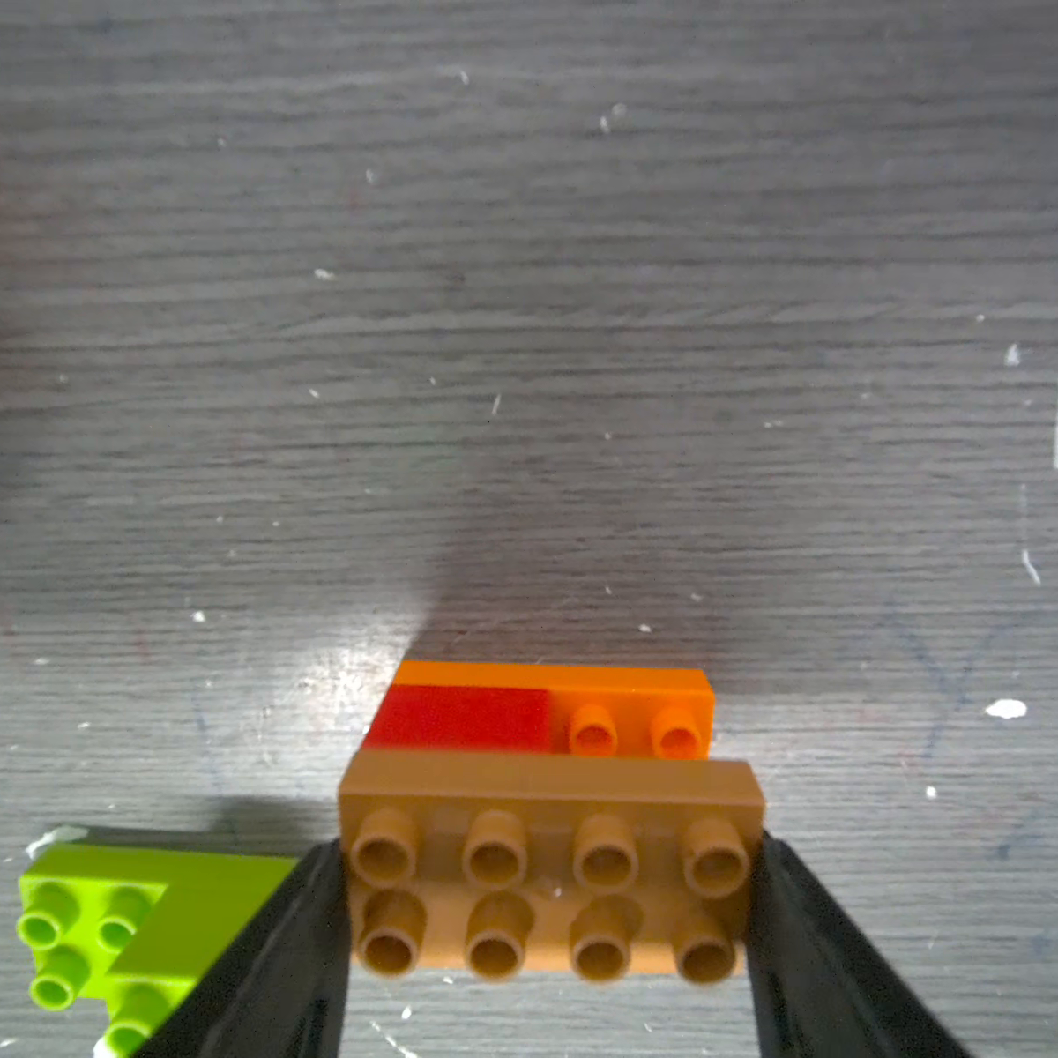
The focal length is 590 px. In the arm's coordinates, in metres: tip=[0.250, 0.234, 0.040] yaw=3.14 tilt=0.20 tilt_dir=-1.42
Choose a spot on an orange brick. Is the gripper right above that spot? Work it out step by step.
Orange brick: at (624, 723)
Spot straight below the gripper: (569, 870)
Error right in the image: about 0.010 m
Error up in the image: about 0.014 m
Image right, in the arm's axes = (cos(yaw), sin(yaw)) = (cos(3.14), sin(3.14)) = (-1.000, 0.002)
Image up, in the arm's axes = (-sin(yaw), cos(yaw)) = (-0.002, -1.000)
Move = error right * image right + error up * image up = 0.010 * (-1.000, 0.002) + 0.014 * (-0.002, -1.000) = (-0.010, -0.014) m
Target = tip + move = (0.250, 0.234) + (-0.010, -0.014) = (0.240, 0.220) m
Length of the move = sqrt((-0.010)^2 + (-0.014)^2) = 0.017 m
Lined up (within 0.02 m)? 0.017 < 0.02, so yes
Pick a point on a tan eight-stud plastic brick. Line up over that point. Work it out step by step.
Tan eight-stud plastic brick: at (549, 877)
Spot straight below the gripper: (569, 870)
Error right in the image: about -0.002 m
Error up in the image: about 0.006 m
Image right, in the arm's axes = (cos(yaw), sin(yaw)) = (cos(3.14), sin(3.14)) = (-1.000, 0.002)
Image up, in the arm's axes = (-sin(yaw), cos(yaw)) = (-0.002, -1.000)
Move = error right * image right + error up * image up = -0.002 * (-1.000, 0.002) + 0.006 * (-0.002, -1.000) = (0.002, -0.006) m
Target = tip + move = (0.250, 0.234) + (0.002, -0.006) = (0.252, 0.228) m
Length of the move = sqrt(0.002^2 + (-0.006)^2) = 0.006 m
Lined up before moving (within 0.02 m)? 0.006 < 0.02, so yes
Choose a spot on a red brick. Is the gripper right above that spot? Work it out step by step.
Red brick: at (456, 718)
Spot straight below the gripper: (569, 870)
Error right in the image: about -0.019 m
Error up in the image: about 0.019 m
Image right, in the arm's axes = (cos(yaw), sin(yaw)) = (cos(3.14), sin(3.14)) = (-1.000, 0.002)
Image up, in the arm's axes = (-sin(yaw), cos(yaw)) = (-0.002, -1.000)
Move = error right * image right + error up * image up = -0.019 * (-1.000, 0.002) + 0.019 * (-0.002, -1.000) = (0.019, -0.019) m
Target = tip + move = (0.250, 0.234) + (0.019, -0.019) = (0.269, 0.215) m
Length of the move = sqrt(0.019^2 + (-0.019)^2) = 0.027 m
Lined up (within 0.02 m)? 0.027 >= 0.02, so no
